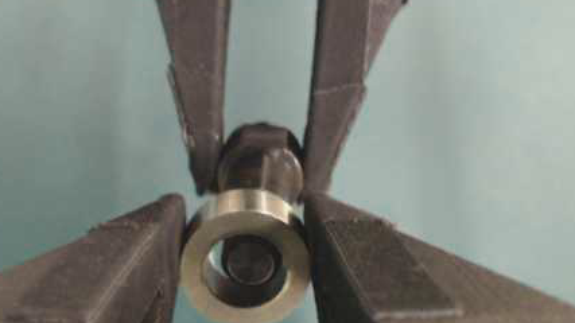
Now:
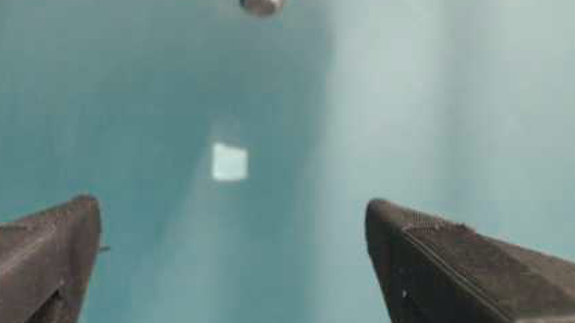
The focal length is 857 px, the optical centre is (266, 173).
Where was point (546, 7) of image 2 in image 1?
[573, 275]
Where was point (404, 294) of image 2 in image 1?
on the gripper
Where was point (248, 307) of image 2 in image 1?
out of view
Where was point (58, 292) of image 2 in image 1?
on the gripper
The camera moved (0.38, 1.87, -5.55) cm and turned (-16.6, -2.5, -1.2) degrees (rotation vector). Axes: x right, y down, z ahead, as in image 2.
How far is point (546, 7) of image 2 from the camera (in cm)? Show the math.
Match in image 1: (573, 275)
Lens distortion: small
With the camera's turn undone = (573, 275) rotated by (16.6, 2.5, 1.2) degrees = (619, 31)
Disparity in x = 619 − 546 = 73 px
Pixels from centre = 619 − 266 = 353 px
Depth = (focal length × move right − pixels from centre × move ahead) ÷ disparity = (857 × 0.38 − 353 × (-5.55)) ÷ 73 = (325.66 − (-1959.15)) ÷ 73 = 2284.81 ÷ 73 = 31.3 cm
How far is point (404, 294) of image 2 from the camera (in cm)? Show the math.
Match in image 1: it moves with the camera, so can't triangulate
Depth by eye ≈ 13.5 cm
